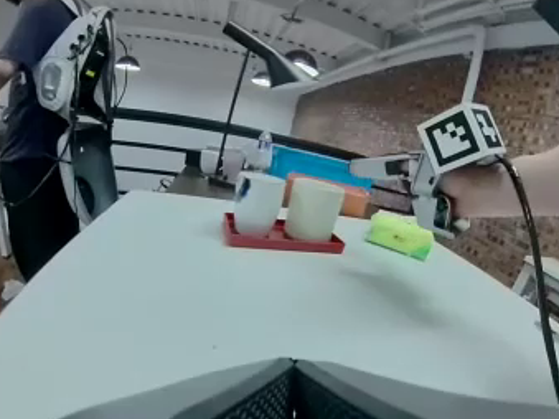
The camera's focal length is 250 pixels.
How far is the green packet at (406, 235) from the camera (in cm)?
52.6
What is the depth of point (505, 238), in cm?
162.3
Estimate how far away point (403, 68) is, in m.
2.740
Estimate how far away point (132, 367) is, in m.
0.146
